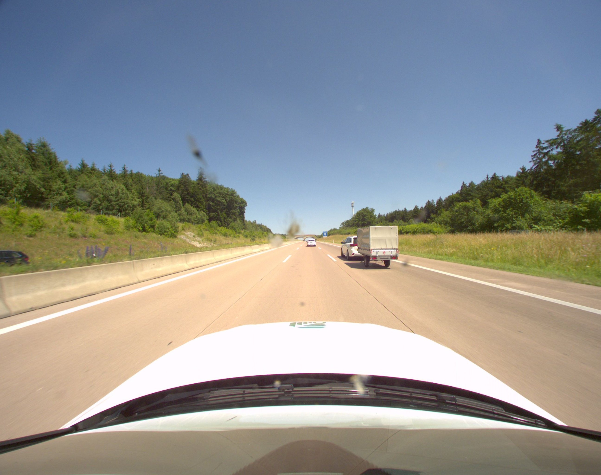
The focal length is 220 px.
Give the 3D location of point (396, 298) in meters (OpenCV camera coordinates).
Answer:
(2.27, 1.53, 5.57)

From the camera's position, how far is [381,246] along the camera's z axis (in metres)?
9.51

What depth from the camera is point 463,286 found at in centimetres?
674

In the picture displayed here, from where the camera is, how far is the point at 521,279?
7.62 metres

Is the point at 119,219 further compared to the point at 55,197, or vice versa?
the point at 119,219

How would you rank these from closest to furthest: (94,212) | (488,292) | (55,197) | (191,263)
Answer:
(488,292)
(191,263)
(55,197)
(94,212)

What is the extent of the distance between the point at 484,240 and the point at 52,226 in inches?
2080

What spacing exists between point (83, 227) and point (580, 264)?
52743mm

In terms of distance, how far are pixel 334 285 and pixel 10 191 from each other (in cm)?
5429

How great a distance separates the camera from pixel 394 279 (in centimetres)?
796

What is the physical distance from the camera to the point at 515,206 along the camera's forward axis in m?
35.9

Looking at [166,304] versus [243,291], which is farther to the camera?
[243,291]

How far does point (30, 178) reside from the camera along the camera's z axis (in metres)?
37.6

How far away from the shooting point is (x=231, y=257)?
1819 cm

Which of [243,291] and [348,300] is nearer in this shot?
[348,300]

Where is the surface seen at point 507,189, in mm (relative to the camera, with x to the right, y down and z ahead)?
(47031, -10735, 52168)

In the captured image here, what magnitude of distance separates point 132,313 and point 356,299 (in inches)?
195

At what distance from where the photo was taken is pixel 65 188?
45647 millimetres

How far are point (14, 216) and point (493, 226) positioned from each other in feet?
244

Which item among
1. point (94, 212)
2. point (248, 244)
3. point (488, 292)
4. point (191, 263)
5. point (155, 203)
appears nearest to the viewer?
point (488, 292)

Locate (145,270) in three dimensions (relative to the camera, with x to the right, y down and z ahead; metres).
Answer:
(-6.28, 1.32, 8.87)

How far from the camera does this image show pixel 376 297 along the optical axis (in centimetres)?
572

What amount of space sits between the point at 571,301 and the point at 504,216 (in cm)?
4279
